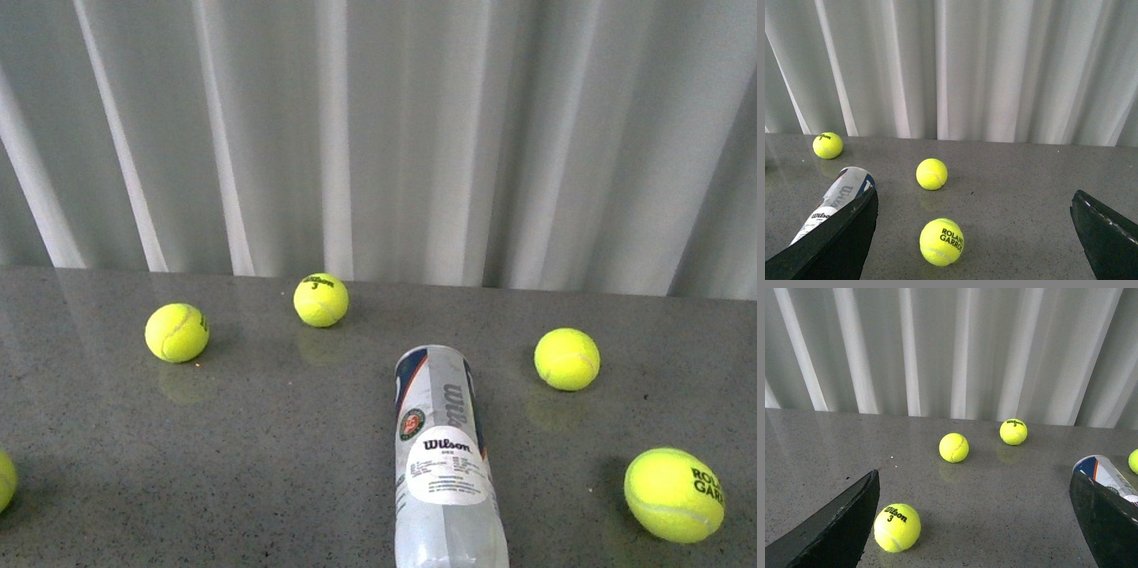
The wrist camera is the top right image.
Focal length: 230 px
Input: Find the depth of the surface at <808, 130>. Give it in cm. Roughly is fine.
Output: about 72 cm
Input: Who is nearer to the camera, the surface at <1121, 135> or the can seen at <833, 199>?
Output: the can seen at <833, 199>
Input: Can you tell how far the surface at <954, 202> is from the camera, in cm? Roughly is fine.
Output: about 49 cm
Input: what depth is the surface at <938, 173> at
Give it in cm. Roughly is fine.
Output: about 49 cm
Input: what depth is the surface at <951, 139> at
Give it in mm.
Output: about 721 mm
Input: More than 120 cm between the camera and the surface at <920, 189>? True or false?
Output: false
